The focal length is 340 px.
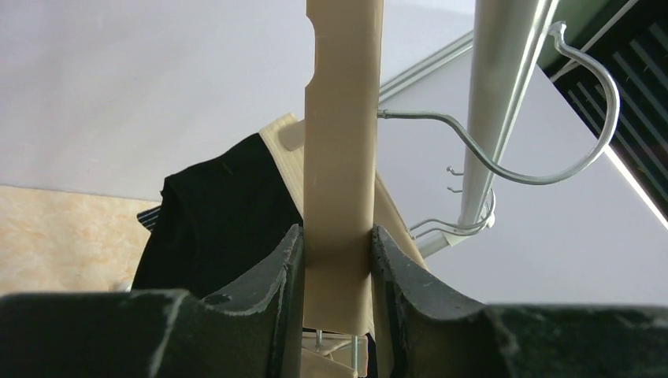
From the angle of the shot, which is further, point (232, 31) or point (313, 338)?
point (232, 31)

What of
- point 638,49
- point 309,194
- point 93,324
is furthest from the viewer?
point 638,49

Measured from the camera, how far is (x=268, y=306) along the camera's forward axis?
6.5 centimetres

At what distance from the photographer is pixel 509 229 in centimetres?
73.7

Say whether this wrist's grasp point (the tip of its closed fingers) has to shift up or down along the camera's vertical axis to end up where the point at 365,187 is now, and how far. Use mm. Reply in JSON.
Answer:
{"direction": "up", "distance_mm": 20}

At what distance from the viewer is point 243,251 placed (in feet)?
0.982

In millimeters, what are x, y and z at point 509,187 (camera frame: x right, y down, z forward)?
(375, -4, 749)

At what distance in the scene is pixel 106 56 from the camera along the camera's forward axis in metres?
0.397

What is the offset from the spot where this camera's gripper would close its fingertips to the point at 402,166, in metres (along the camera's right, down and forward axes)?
(0.155, -0.074, 0.687)

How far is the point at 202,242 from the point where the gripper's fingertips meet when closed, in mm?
190

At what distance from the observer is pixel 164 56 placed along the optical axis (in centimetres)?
43.8

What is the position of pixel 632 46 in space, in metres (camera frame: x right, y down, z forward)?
(1.763, -0.860, 2.024)

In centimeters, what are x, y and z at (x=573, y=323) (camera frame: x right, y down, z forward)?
(2.2, 1.3, 3.2)

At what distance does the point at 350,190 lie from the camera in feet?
0.445

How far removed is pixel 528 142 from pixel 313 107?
2.563 ft

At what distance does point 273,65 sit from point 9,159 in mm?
395

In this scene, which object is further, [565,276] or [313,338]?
[565,276]

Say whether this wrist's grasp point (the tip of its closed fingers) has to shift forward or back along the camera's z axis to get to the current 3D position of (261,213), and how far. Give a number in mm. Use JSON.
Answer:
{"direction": "forward", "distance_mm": 157}

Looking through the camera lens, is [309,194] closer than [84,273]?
Yes

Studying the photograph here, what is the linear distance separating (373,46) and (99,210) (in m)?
0.684

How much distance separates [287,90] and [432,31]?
0.350 metres

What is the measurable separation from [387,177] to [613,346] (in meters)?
0.816

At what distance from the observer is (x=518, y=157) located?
77.2 cm

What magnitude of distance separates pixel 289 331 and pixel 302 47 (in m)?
0.559

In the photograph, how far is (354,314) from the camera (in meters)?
0.142

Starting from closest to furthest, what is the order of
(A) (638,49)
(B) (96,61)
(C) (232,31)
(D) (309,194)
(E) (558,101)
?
(D) (309,194), (B) (96,61), (C) (232,31), (E) (558,101), (A) (638,49)

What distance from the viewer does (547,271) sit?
2.327 feet
